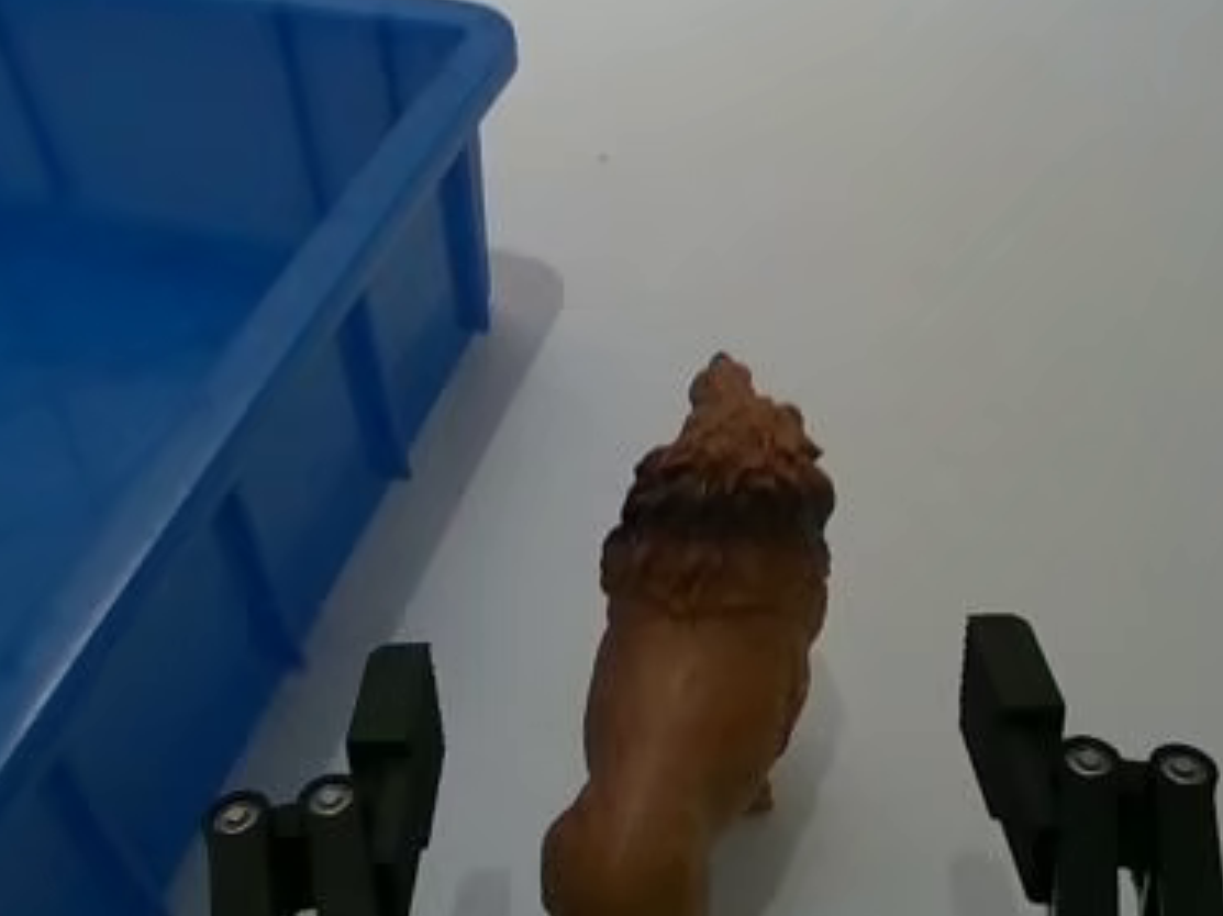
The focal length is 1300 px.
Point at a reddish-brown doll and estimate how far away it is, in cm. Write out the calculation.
Position in the image: (703, 634)
Endpoints: (600, 642), (810, 685)
Apparent span = √((810 - 600)² + (685 - 642)²) = 214 px
True span ≈ 3.1 cm
Depth = focal length × true span / apparent span = 1300 × 3.1 / 214 = 18.8 cm
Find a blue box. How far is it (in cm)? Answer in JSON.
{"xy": [275, 4], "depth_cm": 26.9}
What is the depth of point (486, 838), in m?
0.216
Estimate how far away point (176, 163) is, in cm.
30.5
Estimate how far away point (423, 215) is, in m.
0.254
